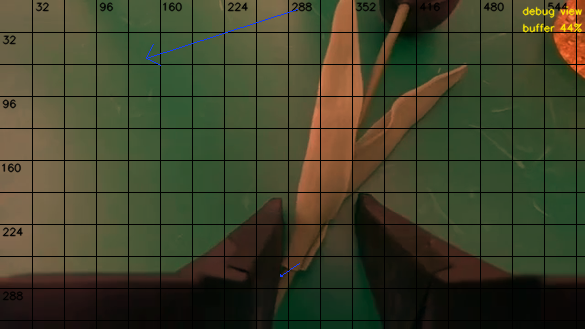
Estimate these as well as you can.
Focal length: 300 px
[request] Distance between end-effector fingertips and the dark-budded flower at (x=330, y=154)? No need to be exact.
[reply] I estimate 3 centimetres.
